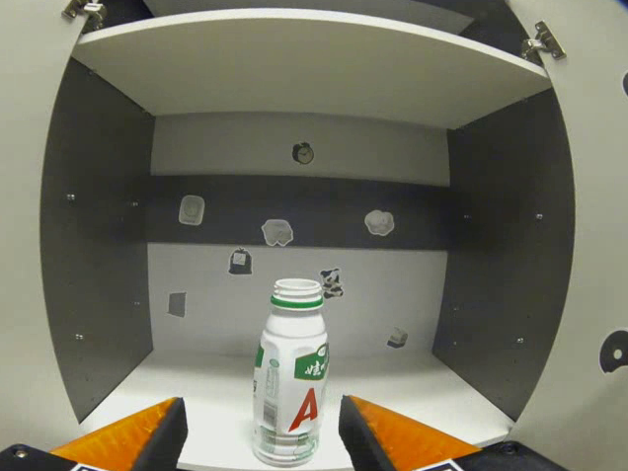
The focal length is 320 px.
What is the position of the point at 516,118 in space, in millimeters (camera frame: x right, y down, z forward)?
(260, -167, 314)

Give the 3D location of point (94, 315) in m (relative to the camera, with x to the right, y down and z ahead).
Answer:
(-0.240, 0.099, 0.281)

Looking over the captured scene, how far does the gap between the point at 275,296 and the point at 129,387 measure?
291 mm

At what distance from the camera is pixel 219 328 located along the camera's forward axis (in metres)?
0.473

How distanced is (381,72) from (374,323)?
42.3 cm

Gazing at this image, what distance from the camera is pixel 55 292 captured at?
0.210 meters

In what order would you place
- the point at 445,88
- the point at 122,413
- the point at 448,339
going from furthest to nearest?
1. the point at 448,339
2. the point at 445,88
3. the point at 122,413

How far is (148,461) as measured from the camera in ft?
0.231

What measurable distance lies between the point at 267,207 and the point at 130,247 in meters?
0.209

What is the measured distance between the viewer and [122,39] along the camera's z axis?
209 millimetres

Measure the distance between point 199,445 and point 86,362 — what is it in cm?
15.6

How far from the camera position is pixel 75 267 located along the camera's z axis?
0.820 feet

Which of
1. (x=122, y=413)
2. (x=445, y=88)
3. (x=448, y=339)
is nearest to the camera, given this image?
(x=122, y=413)

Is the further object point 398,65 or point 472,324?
point 472,324

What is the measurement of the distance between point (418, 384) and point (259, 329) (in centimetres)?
26.8

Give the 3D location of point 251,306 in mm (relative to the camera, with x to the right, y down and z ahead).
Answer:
(-96, 125, 478)

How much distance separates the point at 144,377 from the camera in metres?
0.357

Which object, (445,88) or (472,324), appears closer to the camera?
(445,88)

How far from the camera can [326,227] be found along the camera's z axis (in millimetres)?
486

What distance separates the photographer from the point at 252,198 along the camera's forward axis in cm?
46.7

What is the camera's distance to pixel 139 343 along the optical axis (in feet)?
1.320

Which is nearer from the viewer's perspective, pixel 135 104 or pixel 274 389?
pixel 274 389

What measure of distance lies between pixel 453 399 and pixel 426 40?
0.478m
